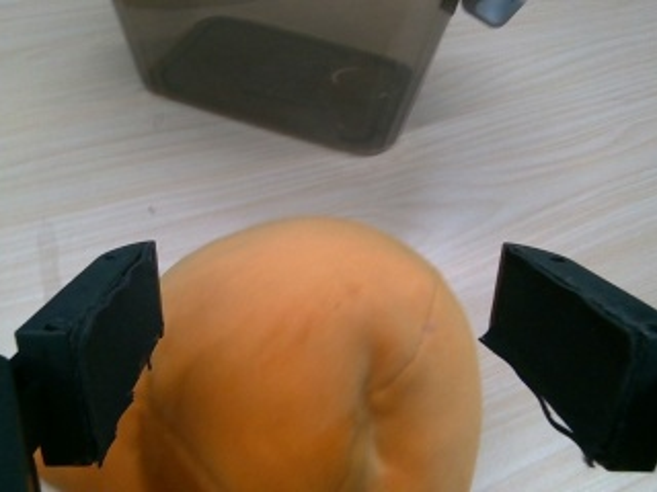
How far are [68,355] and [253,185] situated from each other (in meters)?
0.225

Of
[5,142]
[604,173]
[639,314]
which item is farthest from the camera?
[604,173]

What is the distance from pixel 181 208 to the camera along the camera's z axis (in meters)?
0.261

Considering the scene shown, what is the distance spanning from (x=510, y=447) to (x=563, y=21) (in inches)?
16.17

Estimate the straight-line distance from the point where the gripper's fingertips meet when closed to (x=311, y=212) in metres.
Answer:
0.161

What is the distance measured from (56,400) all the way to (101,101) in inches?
11.98

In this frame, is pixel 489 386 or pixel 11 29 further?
pixel 11 29

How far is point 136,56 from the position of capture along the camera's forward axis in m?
0.292

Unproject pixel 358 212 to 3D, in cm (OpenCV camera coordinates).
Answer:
(1.7, -2.1, 27.6)

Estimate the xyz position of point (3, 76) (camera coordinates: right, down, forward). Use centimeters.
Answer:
(-24.6, -12.9, 31.1)

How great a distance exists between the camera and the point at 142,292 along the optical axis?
8.5 centimetres

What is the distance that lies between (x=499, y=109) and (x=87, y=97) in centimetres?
30.9

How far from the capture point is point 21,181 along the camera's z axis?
25.8 centimetres

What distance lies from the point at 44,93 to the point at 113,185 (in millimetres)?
113

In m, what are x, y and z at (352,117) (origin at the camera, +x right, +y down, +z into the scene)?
(0.014, -0.080, 0.279)

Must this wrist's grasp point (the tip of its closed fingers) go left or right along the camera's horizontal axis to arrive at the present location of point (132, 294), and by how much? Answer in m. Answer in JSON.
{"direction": "left", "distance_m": 0.036}

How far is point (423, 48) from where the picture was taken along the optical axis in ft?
0.787

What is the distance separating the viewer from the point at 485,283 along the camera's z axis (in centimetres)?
25.9

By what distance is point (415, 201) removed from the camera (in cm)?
28.7

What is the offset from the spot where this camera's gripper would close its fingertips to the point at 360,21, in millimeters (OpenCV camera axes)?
(16, -121, 115)

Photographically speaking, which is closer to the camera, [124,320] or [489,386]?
[124,320]

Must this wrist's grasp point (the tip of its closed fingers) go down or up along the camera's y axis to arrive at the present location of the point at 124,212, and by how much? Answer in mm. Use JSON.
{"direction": "up", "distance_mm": 27}

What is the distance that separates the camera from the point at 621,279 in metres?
0.272

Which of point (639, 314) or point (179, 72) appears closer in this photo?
point (639, 314)

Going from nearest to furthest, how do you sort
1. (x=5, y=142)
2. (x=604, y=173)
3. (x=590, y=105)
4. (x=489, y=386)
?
(x=489, y=386) → (x=5, y=142) → (x=604, y=173) → (x=590, y=105)

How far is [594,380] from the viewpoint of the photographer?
7.6 cm
